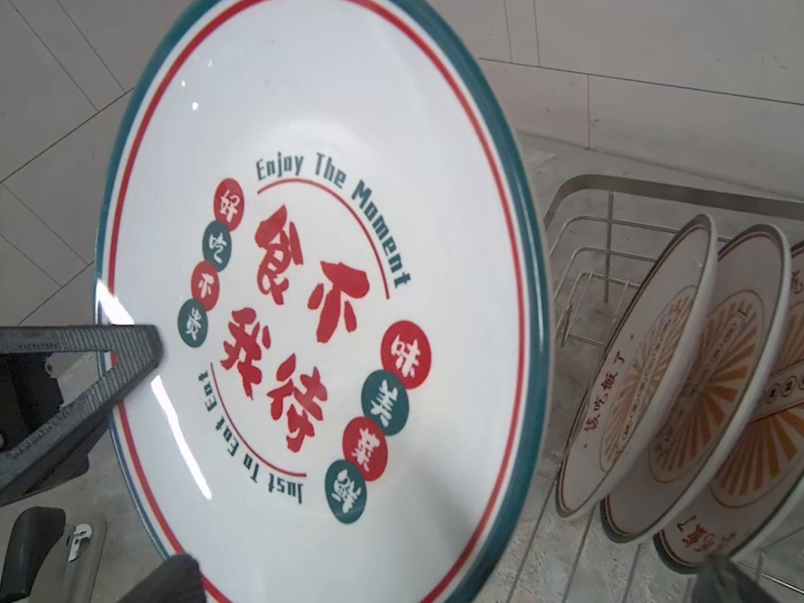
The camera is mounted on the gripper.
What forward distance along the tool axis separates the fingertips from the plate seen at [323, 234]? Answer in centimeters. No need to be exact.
About 9 cm
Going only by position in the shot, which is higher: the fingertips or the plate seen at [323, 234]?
The plate seen at [323, 234]
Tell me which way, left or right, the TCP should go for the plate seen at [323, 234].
Left
